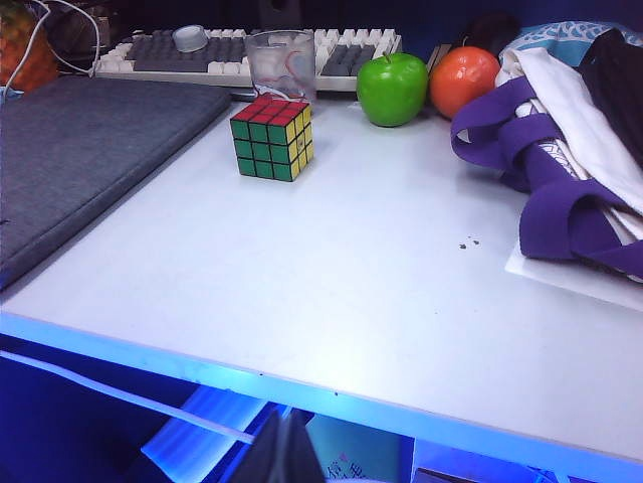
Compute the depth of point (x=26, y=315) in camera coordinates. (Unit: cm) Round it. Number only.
30
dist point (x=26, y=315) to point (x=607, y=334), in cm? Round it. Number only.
37
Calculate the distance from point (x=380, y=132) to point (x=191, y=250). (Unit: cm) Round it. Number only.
27
